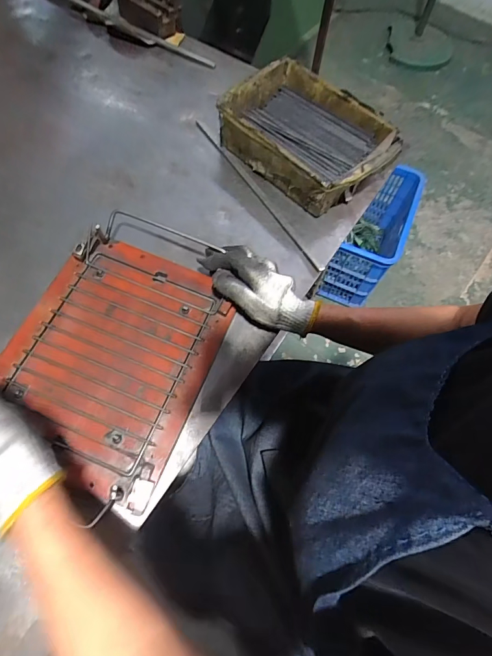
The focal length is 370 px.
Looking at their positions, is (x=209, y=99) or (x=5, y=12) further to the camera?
(x=5, y=12)

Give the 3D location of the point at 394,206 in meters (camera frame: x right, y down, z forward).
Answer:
(0.523, -0.427, 1.297)

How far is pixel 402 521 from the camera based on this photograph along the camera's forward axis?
19.6 centimetres

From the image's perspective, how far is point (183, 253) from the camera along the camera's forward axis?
545 mm

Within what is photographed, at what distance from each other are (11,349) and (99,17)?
0.750 metres

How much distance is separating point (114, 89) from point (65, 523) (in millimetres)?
739

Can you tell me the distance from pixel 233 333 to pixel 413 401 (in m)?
0.272

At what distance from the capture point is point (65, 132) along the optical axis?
63.6cm

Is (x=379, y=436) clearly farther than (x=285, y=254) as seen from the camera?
No

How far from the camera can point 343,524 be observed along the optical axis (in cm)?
23.5

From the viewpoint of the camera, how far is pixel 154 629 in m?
0.255

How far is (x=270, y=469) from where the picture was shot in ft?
1.629

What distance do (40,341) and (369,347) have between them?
425 millimetres

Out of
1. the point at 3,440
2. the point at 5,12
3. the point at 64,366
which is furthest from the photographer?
the point at 5,12

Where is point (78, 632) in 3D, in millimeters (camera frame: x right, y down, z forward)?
(-109, 199, 240)

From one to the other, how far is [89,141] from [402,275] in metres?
1.146

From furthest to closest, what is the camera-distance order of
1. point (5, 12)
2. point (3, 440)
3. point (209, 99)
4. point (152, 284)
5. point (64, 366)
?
point (5, 12), point (209, 99), point (152, 284), point (64, 366), point (3, 440)

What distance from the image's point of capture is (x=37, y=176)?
0.578m

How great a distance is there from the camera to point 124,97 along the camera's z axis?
0.697 m

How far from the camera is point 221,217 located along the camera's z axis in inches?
22.75

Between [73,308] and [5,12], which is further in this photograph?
[5,12]

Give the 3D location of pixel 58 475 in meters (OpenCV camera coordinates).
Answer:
(-0.169, 0.132, 0.331)

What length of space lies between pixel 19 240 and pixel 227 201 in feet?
1.025
